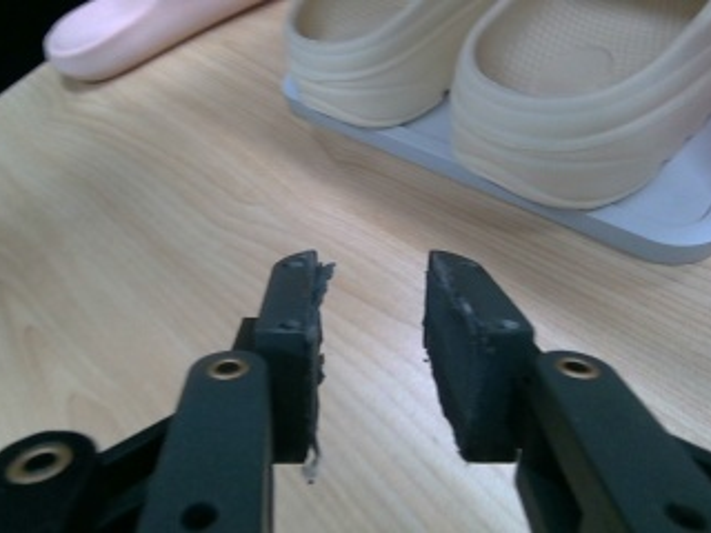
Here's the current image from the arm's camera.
1. Which has the larger depth value, the point at <343, 36> or the point at <216, 380>?
The point at <343, 36>.
2. Which has the larger depth value, the point at <23, 256> or the point at <307, 327>?
The point at <23, 256>.
3. Which has the larger depth value, the point at <601, 411> or the point at <112, 314>?
The point at <112, 314>.
4. In this picture, how far from the camera is the point at <309, 43>?
8.7 inches.
